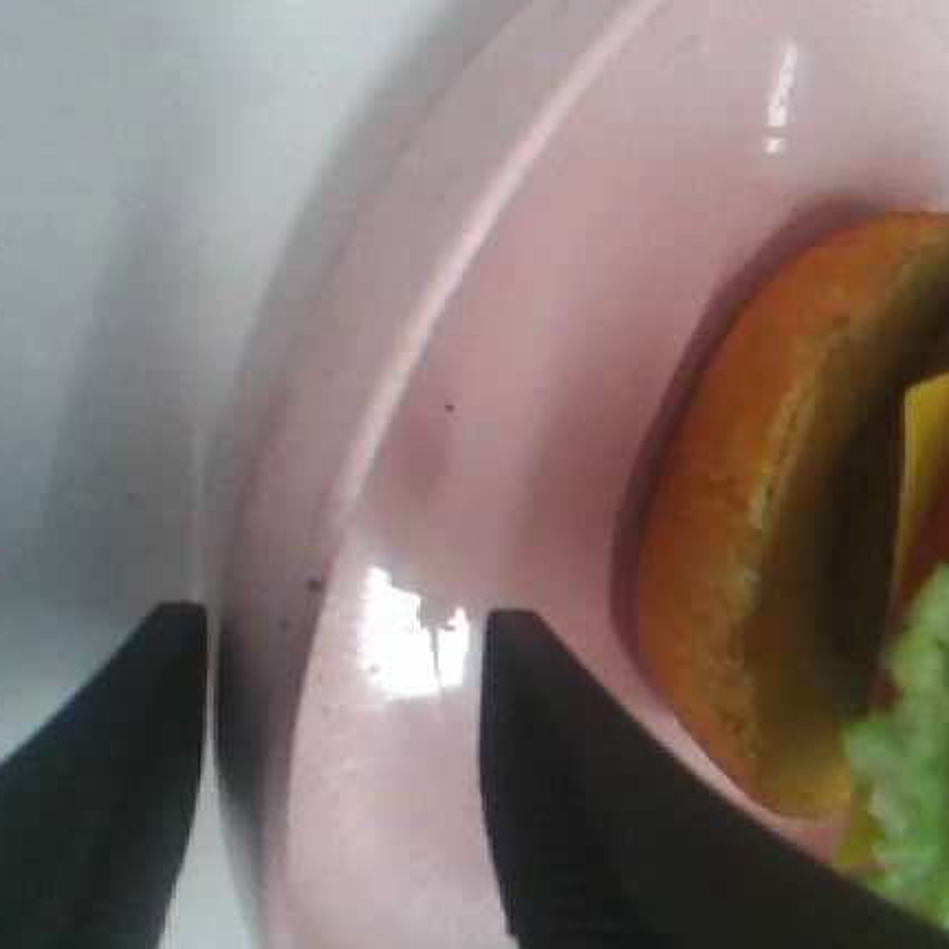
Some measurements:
what's the in-plane offset to the pink plate at x=531, y=351 from the tool tip's line
(Unit: mm)
About 23 mm right and 27 mm up.
How far is the burger at x=817, y=551 laterally from where the fingertips are, in mm?
Should be 66 mm right.
how far do I still have to push forward to be even with the burger at x=817, y=551
(Unit: mm)
37 mm in the pointing direction.
What depth does the camera see the pink plate at x=531, y=351 at, in mm?
The pink plate at x=531, y=351 sits about 144 mm away.
